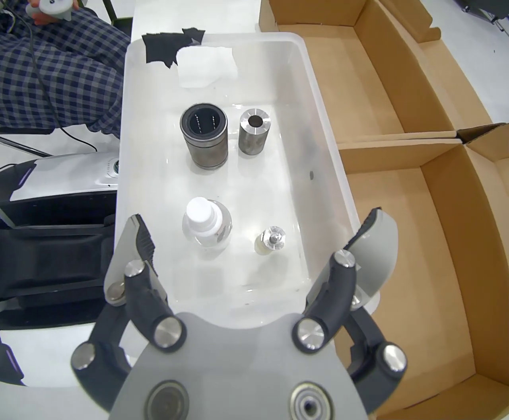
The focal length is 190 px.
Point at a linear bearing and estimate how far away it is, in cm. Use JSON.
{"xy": [204, 135], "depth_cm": 20.1}
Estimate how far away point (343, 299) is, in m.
0.070
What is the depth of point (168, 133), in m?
0.278
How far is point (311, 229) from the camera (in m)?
0.229
